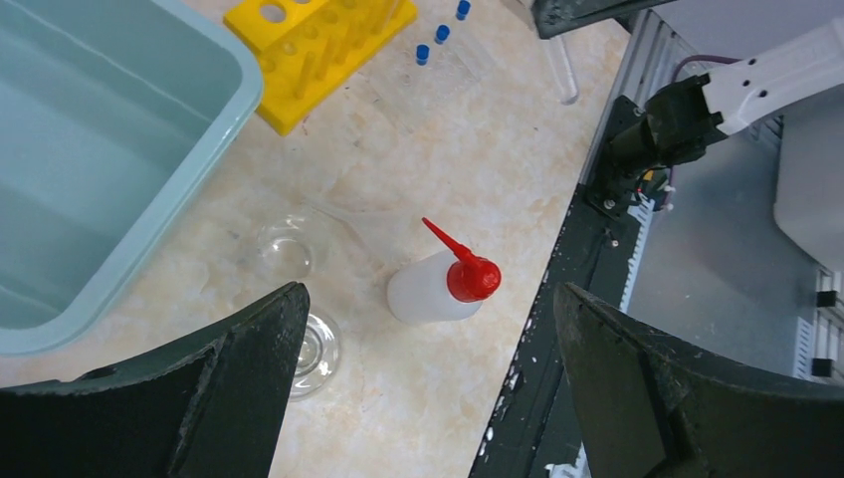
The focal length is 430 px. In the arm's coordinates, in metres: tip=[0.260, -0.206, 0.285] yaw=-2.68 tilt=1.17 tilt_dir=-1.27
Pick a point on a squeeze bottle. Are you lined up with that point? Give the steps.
Squeeze bottle: pixel (441, 286)
Spot straight below the gripper: (332, 333)
Offset right in the image ~ 0.071 m
Offset up in the image ~ 0.034 m
Image right, in the arm's axes = (cos(yaw), sin(yaw)) = (cos(-2.68), sin(-2.68)) = (-0.895, -0.445)
Image up, in the arm's axes = (-sin(yaw), cos(yaw)) = (0.445, -0.895)
Move = offset right * image right + offset up * image up = 0.071 * (-0.895, -0.445) + 0.034 * (0.445, -0.895) = (-0.048, -0.062) m
Target = tip + move = (0.260, -0.206) + (-0.048, -0.062) = (0.212, -0.268) m
Distance to move = sqrt((-0.048)**2 + (-0.062)**2) = 0.078 m
Lined up (within 0.02 m)? 0.078 >= 0.02, so no
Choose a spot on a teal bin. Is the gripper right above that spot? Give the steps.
Teal bin: pixel (132, 84)
Spot straight below the gripper: (332, 333)
Offset right in the image ~ -0.178 m
Offset up in the image ~ 0.197 m
Image right, in the arm's axes = (cos(yaw), sin(yaw)) = (cos(-2.68), sin(-2.68)) = (-0.895, -0.445)
Image up, in the arm's axes = (-sin(yaw), cos(yaw)) = (0.445, -0.895)
Move = offset right * image right + offset up * image up = -0.178 * (-0.895, -0.445) + 0.197 * (0.445, -0.895) = (0.247, -0.097) m
Target = tip + move = (0.260, -0.206) + (0.247, -0.097) = (0.507, -0.303) m
Distance to move = sqrt(0.247**2 + (-0.097)**2) = 0.265 m
Lined up (within 0.02 m)? 0.265 >= 0.02, so no
